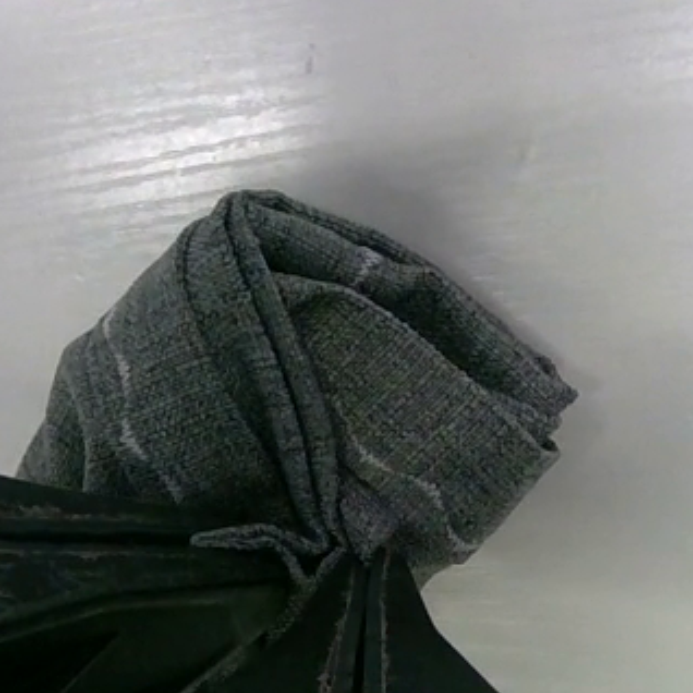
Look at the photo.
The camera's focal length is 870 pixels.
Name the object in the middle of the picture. A dark grey cloth
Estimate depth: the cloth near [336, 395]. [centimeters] Roughly 14.4 centimeters.
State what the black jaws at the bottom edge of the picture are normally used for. They are normally used for gripping and picking up objects.
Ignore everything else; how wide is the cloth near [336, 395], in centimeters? Roughly 8.0 centimeters.
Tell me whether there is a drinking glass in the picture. No, there is no drinking glass in the picture.
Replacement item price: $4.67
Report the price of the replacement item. $4.67
